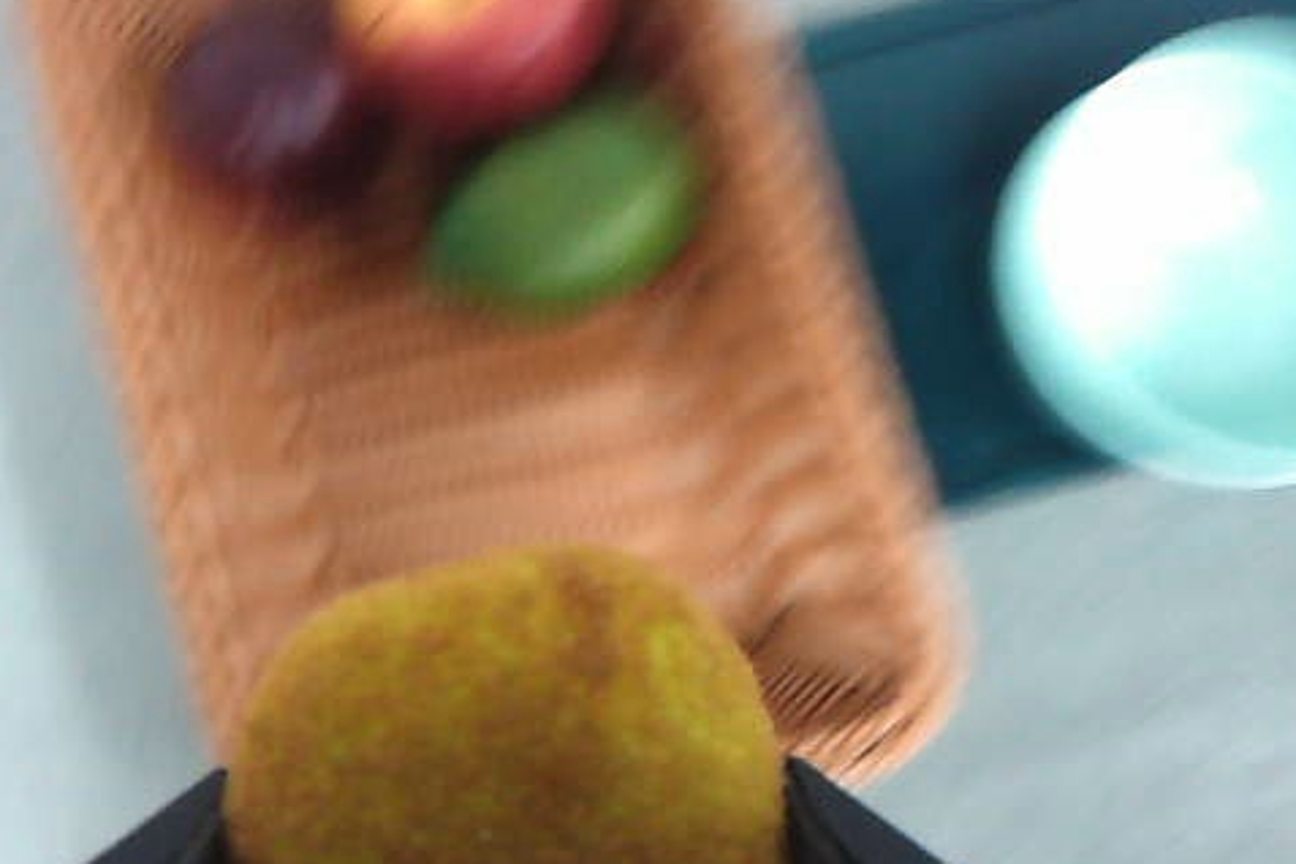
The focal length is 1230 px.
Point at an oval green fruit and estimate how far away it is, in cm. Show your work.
Pixel: (574, 216)
Edge pixels: (437, 281), (695, 152)
Apparent size = sqrt((695 - 437)**2 + (281 - 152)**2) = 288 px
Real size ~ 8.1 cm
Distance from the camera = focal length * real size / apparent size = 1230 * 8.1 / 288 = 34.6 cm
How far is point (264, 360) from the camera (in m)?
0.383
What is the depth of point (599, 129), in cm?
33.5
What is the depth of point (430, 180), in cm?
38.4
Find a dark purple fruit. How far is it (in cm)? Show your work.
Pixel: (270, 110)
Edge pixels: (167, 100), (370, 100)
Apparent size = 370 - 167 = 203 px
Real size ~ 5.6 cm
Distance from the camera = focal length * real size / apparent size = 1230 * 5.6 / 203 = 33.9 cm
